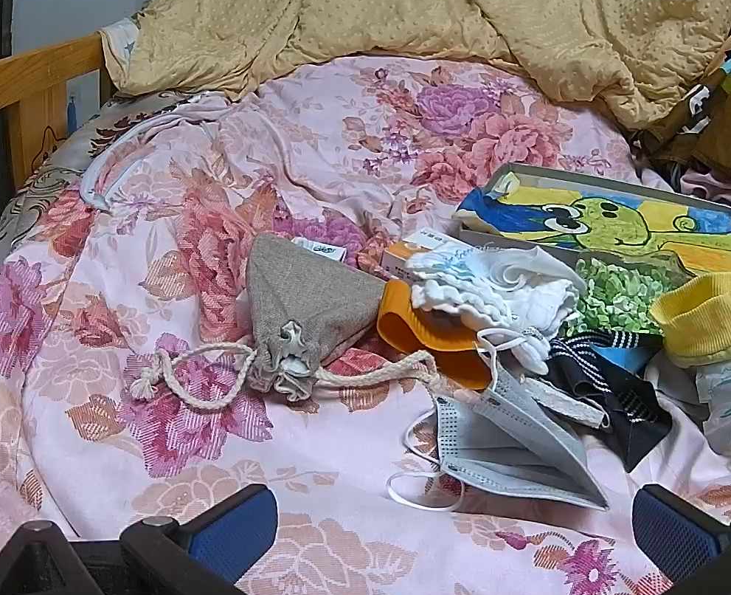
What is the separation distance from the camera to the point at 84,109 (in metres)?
0.736

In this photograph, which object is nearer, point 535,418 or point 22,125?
point 535,418

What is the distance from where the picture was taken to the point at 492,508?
26.7cm

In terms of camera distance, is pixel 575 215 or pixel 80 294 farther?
pixel 575 215

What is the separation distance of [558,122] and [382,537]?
0.795 metres

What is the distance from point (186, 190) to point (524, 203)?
17.95 inches

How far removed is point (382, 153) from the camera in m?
0.776

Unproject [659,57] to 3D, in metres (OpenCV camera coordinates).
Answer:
(0.494, -0.441, 0.809)

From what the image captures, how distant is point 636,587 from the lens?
20.4 centimetres

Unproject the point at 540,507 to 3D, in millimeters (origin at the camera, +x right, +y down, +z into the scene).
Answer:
(90, 109, 263)

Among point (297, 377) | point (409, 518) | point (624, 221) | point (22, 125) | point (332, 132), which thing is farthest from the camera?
point (332, 132)

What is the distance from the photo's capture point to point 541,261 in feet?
1.261

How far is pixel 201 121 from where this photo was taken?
0.629m

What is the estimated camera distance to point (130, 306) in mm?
343

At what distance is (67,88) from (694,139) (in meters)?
0.947

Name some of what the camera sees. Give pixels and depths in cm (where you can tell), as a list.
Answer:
- grey drawstring pouch (302, 310)
- flowered bedsheet (316, 557): 21.4 cm
- yellow-cuffed sock (718, 314): 31.2 cm
- grey face mask (515, 446): 28.3 cm

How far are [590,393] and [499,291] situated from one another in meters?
0.096

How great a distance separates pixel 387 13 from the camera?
0.885 metres
